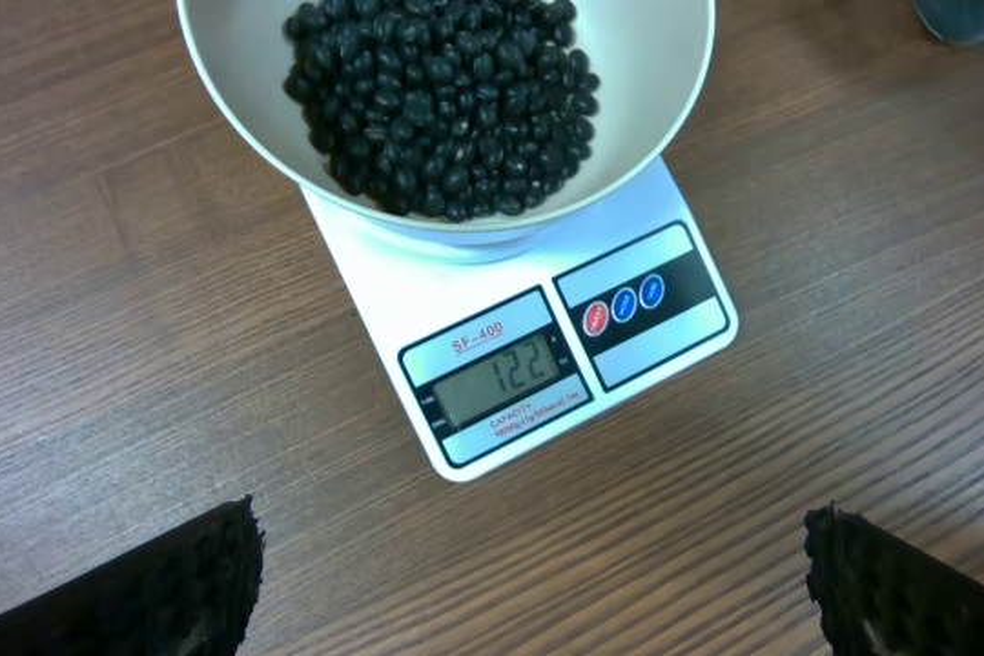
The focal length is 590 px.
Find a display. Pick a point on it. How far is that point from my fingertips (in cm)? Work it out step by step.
Where the fingertips would meet: pixel (542, 538), depth ≈ 9.5 cm
Display: pixel (520, 367), depth ≈ 25.6 cm
Ahead = object depth - fingertip depth = 25.6 - 9.5 = 16.1 cm
Right of the fingertips ≈ -1.1 cm
Down from the fingertips ≈ -1.7 cm
Distance = √(ahead² + right² + down²) = √(16.1² + (-1.1)² + (-1.7)²) = 16.2 cm
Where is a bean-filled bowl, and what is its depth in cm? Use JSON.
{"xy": [463, 115], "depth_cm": 23.6}
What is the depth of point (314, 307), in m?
0.266
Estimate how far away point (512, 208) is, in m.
0.236
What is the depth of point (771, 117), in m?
0.312
